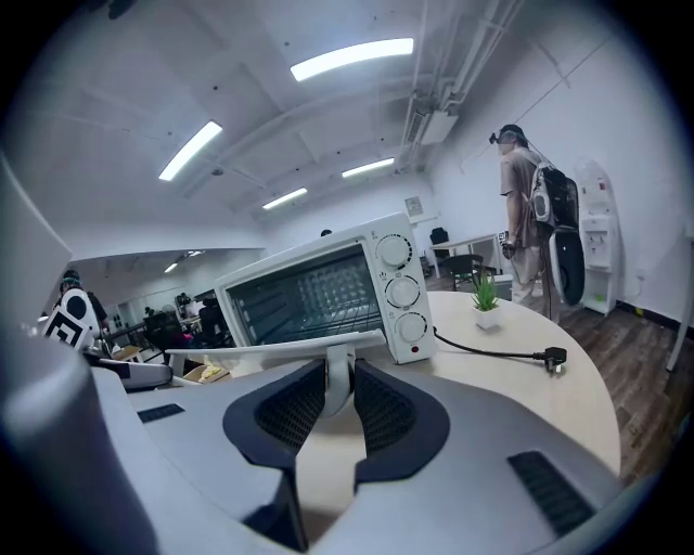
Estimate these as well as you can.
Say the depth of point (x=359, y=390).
9.4 centimetres.
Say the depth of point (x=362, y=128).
256.4 centimetres.
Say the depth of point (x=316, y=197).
470.0 centimetres.
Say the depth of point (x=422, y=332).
24.6 centimetres.
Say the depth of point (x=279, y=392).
6.3 centimetres.
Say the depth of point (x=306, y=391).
8.1 centimetres.
